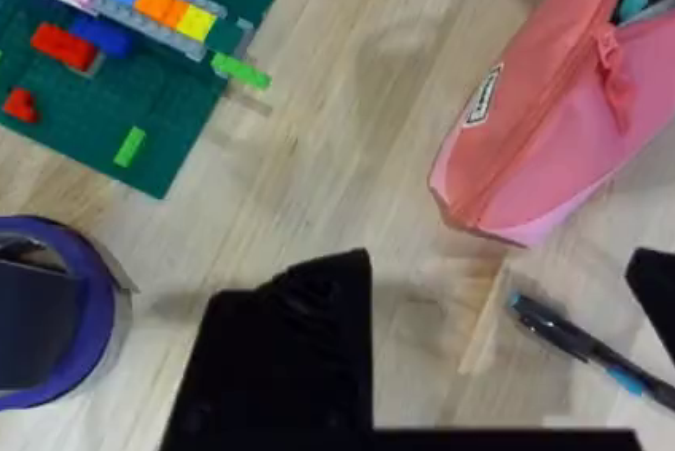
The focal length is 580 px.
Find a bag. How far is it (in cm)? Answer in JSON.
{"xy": [581, 109], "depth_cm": 28.7}
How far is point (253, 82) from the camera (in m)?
0.309
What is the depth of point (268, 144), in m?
0.358
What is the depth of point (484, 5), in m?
0.384
